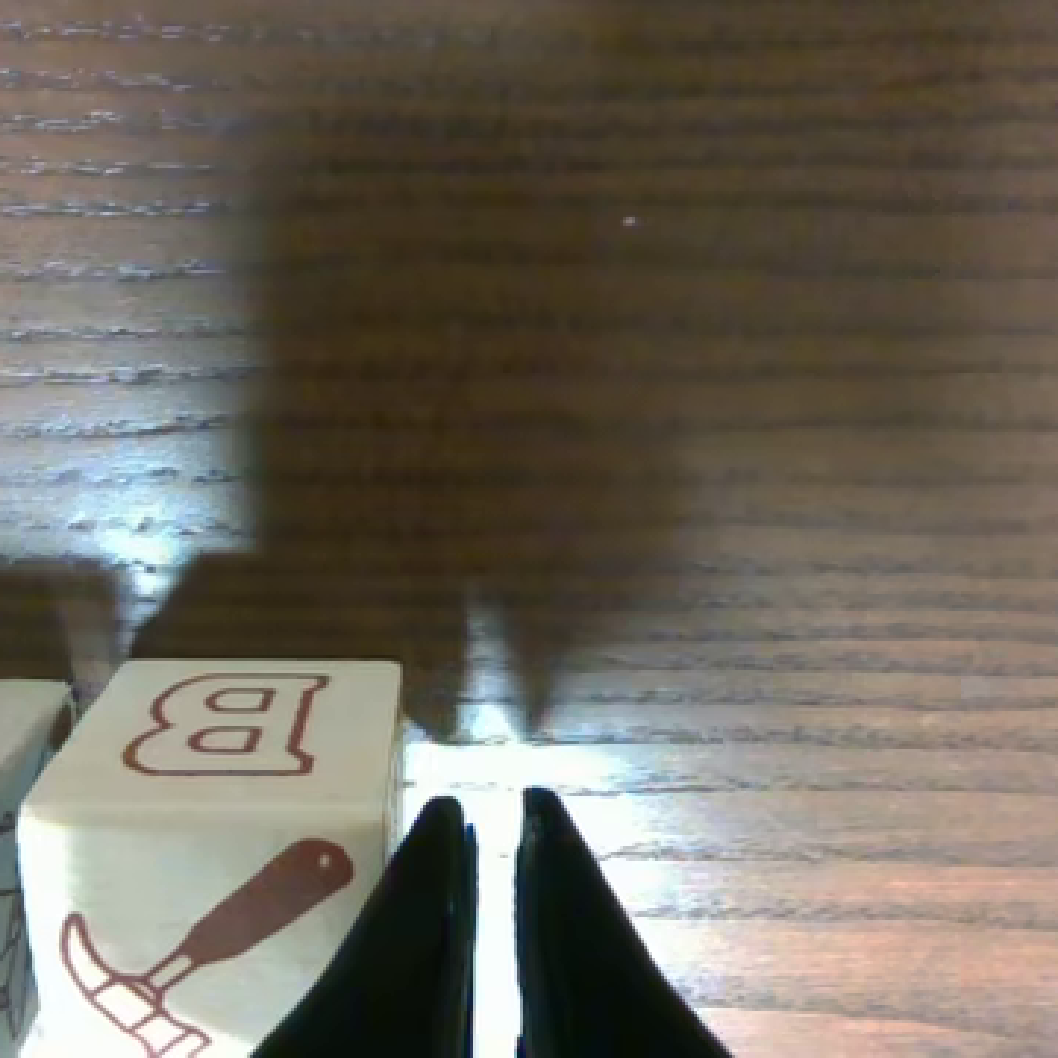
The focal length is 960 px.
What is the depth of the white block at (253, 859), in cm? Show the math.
Real size ≈ 3.0 cm
Edges: (22, 859), (383, 859)
Apparent size = 383 − 22 = 361 px
Distance = focal length × real size / apparent size = 960 × 3.0 / 361 = 8.0 cm
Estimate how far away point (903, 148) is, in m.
0.091
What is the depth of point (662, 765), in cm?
11.0
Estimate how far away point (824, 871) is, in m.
0.115
